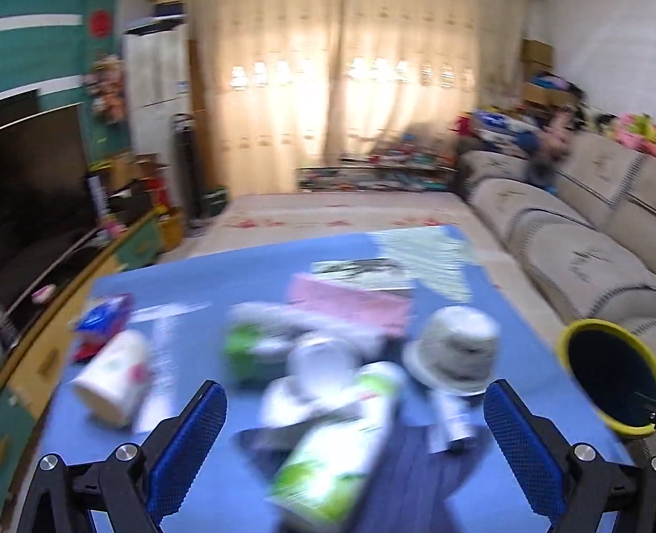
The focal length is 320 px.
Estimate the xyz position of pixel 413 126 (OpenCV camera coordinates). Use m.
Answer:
(0.742, -1.275, 2.596)

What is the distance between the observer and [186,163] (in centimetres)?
217.7

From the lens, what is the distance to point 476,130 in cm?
211.4

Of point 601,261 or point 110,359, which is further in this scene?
point 601,261

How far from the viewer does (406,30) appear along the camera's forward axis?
2121 mm

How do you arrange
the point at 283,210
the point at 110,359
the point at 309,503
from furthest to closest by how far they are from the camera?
the point at 283,210
the point at 110,359
the point at 309,503

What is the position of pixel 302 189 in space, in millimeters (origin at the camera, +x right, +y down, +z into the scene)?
(-216, -631, 2570)

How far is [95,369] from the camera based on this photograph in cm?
23.9

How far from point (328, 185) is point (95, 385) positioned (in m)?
2.497

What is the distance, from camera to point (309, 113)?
259.7cm

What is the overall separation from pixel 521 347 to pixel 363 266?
229mm

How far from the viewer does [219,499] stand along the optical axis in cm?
19.4

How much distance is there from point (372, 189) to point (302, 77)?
1193mm

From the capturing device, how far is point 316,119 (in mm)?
2627

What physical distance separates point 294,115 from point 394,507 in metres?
2.873

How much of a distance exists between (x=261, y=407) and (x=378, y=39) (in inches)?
113.05

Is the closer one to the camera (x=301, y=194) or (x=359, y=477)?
(x=359, y=477)

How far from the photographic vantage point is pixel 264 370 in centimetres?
28.8

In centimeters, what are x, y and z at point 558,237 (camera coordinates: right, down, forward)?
(100.8, -15.5, 113.8)

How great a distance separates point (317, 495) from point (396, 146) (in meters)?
2.879

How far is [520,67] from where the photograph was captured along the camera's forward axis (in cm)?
210.3

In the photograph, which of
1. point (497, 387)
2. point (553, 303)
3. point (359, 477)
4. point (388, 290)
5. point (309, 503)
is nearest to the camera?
point (497, 387)

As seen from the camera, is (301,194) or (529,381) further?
(301,194)
